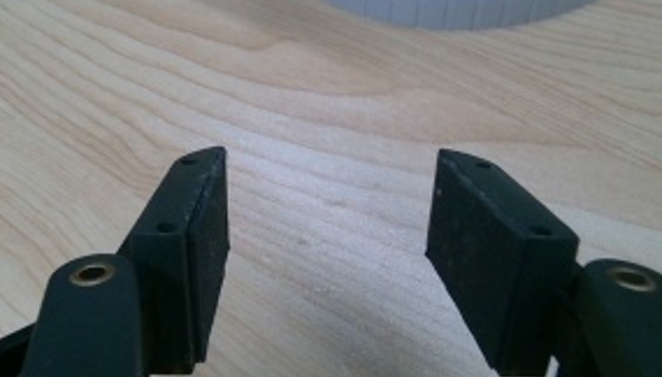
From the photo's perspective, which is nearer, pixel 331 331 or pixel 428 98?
pixel 331 331

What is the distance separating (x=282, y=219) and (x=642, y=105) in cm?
12.1

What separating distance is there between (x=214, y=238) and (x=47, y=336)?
0.123ft

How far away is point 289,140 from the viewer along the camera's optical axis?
17.0cm

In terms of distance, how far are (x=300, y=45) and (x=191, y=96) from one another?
46 millimetres

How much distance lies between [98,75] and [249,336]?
123 millimetres

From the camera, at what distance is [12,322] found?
0.14m

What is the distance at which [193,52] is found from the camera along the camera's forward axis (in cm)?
19.5

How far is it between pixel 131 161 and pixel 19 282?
0.167 feet

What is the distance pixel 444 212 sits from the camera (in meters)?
0.10

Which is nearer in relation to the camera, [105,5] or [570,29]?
[570,29]

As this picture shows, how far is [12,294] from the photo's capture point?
14.5 cm

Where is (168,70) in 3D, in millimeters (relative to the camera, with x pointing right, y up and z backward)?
(-63, 46, -190)

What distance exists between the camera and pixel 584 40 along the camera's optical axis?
18.5 cm

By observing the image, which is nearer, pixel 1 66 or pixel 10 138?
pixel 10 138

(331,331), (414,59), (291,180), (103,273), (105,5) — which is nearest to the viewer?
(103,273)

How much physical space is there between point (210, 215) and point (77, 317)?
0.03 meters

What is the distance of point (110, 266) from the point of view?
2.72 inches

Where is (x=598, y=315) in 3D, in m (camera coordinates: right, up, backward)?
(0.034, -0.016, -0.068)

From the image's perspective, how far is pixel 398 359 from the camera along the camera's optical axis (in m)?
0.13

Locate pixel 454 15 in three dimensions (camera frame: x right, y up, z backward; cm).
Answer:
(4.5, 6.3, -18.7)

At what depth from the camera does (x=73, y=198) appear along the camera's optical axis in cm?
16.2

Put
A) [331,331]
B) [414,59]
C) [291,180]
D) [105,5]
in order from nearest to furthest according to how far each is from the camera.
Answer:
[331,331], [291,180], [414,59], [105,5]
